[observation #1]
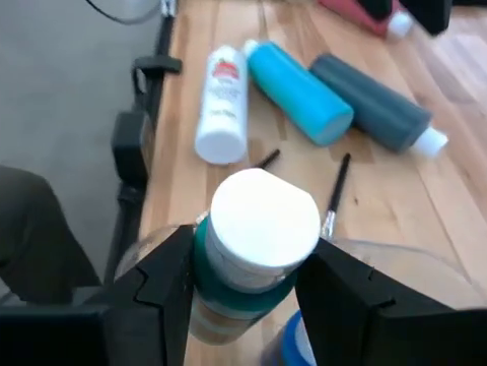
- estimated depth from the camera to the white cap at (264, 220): 8.1 centimetres
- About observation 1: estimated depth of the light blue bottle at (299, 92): 35.2 centimetres
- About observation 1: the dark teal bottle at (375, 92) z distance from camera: 36.3 centimetres
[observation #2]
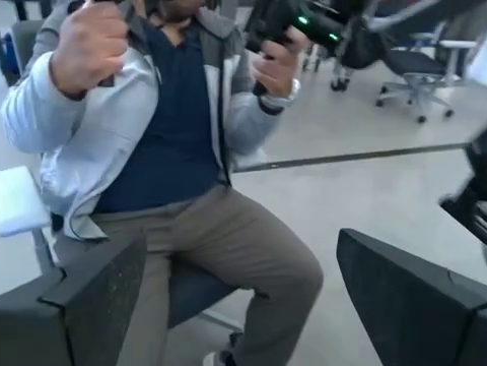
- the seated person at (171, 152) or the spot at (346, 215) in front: the seated person at (171, 152)
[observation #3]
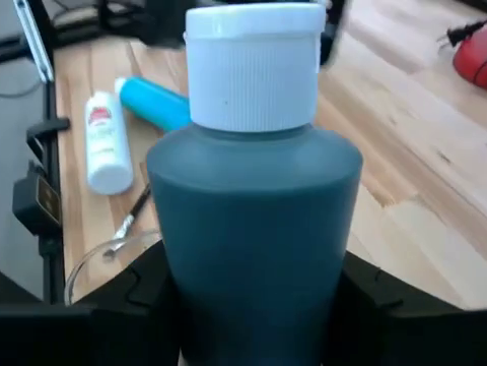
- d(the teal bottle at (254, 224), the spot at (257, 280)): 1.3 centimetres
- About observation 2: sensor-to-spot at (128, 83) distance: 62.3 centimetres
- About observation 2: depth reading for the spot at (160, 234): 78.5 centimetres
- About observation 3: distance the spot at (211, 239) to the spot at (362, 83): 48.4 centimetres
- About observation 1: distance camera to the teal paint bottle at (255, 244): 7.7 centimetres
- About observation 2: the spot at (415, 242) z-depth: 184.1 centimetres
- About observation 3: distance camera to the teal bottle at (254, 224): 6.0 centimetres
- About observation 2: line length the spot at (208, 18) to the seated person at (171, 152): 30.1 centimetres
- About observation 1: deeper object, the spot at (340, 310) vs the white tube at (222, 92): the white tube at (222, 92)
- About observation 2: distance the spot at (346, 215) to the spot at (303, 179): 36.0 centimetres
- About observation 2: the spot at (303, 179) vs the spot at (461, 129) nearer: the spot at (303, 179)
